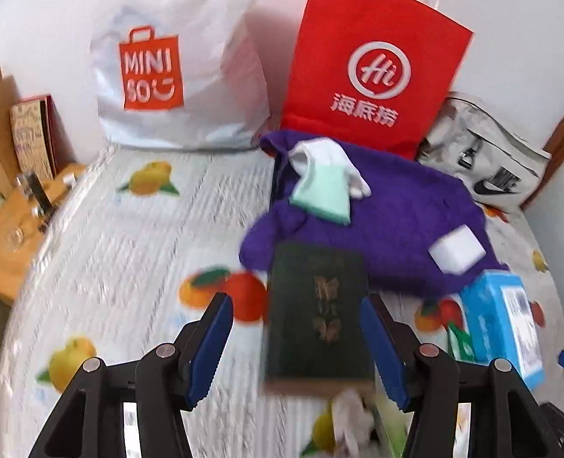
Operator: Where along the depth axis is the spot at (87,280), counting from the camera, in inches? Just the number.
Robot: 8.4
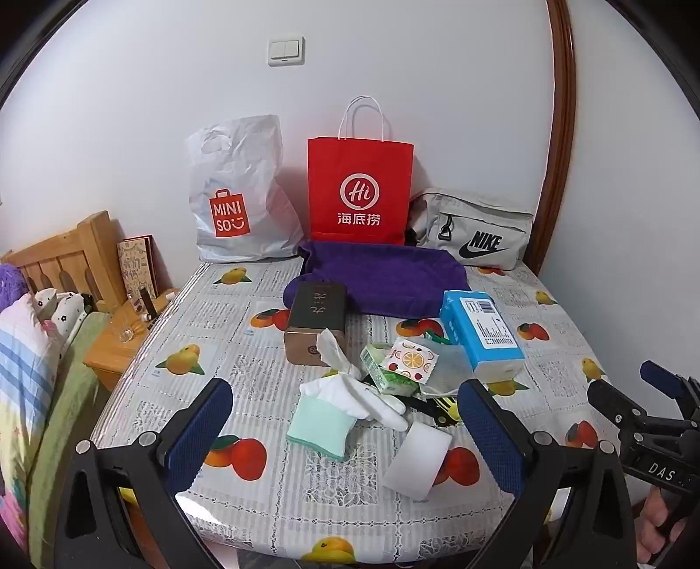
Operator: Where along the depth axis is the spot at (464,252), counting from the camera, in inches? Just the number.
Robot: 24.0
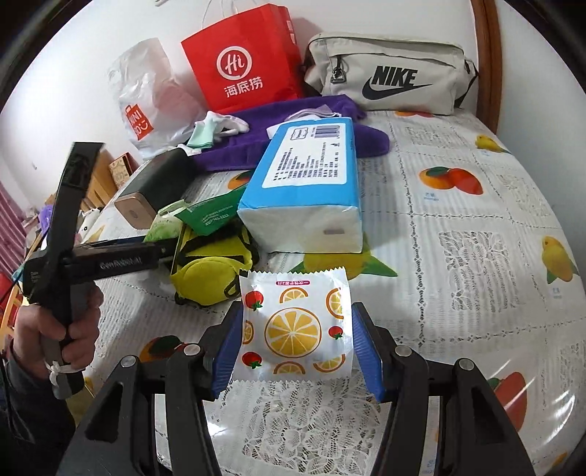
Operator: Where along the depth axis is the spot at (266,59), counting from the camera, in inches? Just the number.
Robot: 13.3
